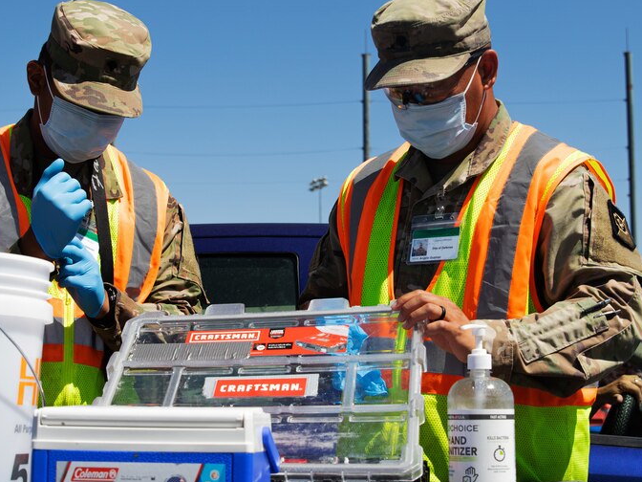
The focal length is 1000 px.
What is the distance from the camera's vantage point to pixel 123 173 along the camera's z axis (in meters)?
3.25

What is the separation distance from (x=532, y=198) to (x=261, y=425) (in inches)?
41.8

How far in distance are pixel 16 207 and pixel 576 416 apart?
1.69 metres

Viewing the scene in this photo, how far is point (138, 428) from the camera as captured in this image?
1.82 metres

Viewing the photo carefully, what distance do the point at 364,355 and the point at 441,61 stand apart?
3.06ft

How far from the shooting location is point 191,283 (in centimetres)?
322

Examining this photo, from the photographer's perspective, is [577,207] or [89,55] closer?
[577,207]

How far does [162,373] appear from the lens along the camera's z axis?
2364mm

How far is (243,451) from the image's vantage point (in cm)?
177

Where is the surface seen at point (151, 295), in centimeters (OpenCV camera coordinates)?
(-53, 17, 312)

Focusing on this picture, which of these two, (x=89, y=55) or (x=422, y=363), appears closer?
(x=422, y=363)

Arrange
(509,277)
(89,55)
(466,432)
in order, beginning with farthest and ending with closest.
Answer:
1. (89,55)
2. (509,277)
3. (466,432)

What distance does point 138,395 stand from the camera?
2355mm

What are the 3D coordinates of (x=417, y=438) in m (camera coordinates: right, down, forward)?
(0.19, 0.39, 1.98)

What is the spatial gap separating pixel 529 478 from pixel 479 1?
1342mm

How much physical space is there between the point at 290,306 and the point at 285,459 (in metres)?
2.30

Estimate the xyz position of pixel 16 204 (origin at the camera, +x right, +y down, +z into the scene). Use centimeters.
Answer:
(-90, -11, 295)

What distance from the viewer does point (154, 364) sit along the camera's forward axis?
2.38 meters

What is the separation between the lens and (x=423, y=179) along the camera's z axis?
9.42 feet

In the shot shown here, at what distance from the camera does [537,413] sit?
2537 millimetres

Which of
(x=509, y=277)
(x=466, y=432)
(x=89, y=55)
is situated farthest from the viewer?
(x=89, y=55)

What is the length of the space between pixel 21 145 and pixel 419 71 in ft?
4.13

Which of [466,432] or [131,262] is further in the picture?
[131,262]
